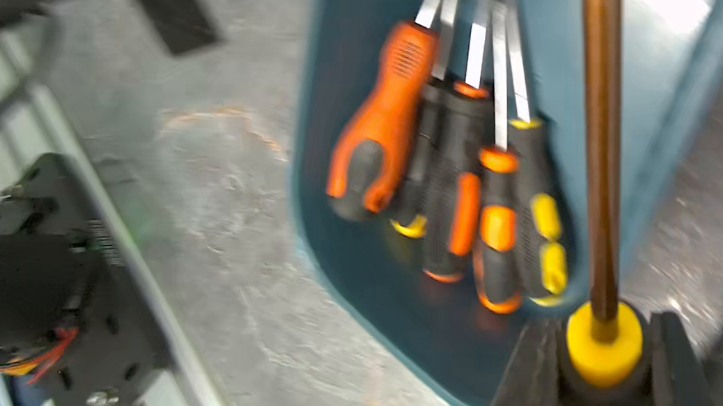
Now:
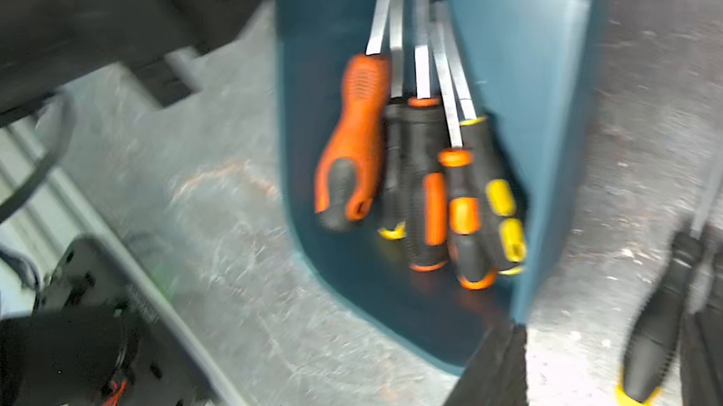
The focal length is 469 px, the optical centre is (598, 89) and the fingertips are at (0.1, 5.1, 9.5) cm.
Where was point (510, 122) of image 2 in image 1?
[565, 131]
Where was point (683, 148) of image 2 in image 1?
out of view
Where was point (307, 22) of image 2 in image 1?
out of view
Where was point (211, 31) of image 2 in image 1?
out of view
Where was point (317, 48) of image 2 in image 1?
[359, 7]
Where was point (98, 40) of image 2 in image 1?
out of view
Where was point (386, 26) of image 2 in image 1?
out of view
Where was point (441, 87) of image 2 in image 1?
[495, 78]
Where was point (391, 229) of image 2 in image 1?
[406, 224]
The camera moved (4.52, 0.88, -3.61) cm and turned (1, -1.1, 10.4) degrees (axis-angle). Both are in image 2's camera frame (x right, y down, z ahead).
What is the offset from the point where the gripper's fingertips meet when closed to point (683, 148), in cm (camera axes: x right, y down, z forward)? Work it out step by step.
Match in image 1: out of view, so can't triangulate
Estimated depth ≈ 28.2 cm
Right of the camera ≈ 5.1 cm
Down from the camera ≈ 3.3 cm
Offset = (right, down, depth) − fingertips = (5.1, 3.3, 28.2) − (0.1, 5.1, 9.5) = (5.0, -1.8, 18.7) cm
Would closing now pinch that exact spot? no
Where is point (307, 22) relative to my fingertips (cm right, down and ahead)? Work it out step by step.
Match in image 1: out of view, so can't triangulate
Estimated depth ≈ 24.7 cm
Right of the camera ≈ -15.4 cm
Down from the camera ≈ -3.3 cm
Offset = (right, down, depth) − fingertips = (-15.4, -3.3, 24.7) − (0.1, 5.1, 9.5) = (-15.5, -8.4, 15.2) cm
Would closing now pinch that exact spot? no
